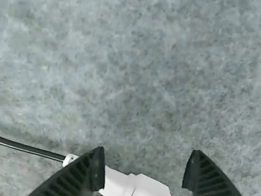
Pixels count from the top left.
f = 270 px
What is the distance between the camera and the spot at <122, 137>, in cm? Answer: 14.6
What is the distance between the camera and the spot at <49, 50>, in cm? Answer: 13.5
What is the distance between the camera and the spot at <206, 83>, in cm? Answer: 14.6
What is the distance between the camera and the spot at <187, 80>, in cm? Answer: 14.4
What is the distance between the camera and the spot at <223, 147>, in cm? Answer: 15.3
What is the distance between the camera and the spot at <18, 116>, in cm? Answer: 13.9
